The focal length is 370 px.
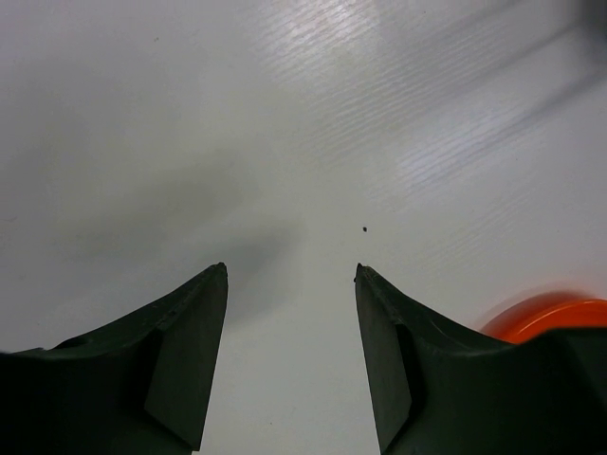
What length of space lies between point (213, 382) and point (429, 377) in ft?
0.671

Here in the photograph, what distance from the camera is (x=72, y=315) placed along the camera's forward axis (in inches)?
7.70

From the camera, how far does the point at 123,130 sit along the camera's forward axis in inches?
6.52

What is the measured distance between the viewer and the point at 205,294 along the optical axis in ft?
0.384

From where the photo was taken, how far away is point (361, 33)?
0.171m

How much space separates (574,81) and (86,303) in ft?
0.959

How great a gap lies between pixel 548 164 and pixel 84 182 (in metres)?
0.256

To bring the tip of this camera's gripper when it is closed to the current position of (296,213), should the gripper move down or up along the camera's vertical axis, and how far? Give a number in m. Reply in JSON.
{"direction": "up", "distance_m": 0.026}

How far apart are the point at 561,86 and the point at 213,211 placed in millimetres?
203

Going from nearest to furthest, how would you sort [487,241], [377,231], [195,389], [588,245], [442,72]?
[195,389] < [442,72] < [377,231] < [487,241] < [588,245]

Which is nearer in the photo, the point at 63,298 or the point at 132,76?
the point at 132,76

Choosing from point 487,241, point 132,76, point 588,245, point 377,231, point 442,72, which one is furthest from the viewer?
point 588,245

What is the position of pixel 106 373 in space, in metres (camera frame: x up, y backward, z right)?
(-0.024, -0.061, -0.033)

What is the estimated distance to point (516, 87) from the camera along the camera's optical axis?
0.199 meters

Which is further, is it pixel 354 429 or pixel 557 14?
pixel 354 429

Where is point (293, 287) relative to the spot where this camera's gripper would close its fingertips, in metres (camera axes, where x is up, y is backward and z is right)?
(-0.017, -0.070, -0.001)

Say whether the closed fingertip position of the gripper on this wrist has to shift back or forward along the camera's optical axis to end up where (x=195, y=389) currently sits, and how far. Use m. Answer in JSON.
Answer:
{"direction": "back", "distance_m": 0.042}

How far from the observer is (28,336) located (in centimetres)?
19.5

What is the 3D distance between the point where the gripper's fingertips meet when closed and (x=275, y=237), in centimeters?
5.7

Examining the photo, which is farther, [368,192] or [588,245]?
[588,245]

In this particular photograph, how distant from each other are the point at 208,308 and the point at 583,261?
0.890 feet

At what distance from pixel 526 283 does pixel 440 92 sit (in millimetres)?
156

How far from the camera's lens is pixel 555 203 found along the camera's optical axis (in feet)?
0.777

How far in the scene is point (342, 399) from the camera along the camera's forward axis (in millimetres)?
267

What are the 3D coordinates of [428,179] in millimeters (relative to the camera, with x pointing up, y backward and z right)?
(27, -210, 69)

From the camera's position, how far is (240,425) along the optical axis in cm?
25.5

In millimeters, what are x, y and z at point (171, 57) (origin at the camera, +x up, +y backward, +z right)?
(73, -158, -58)
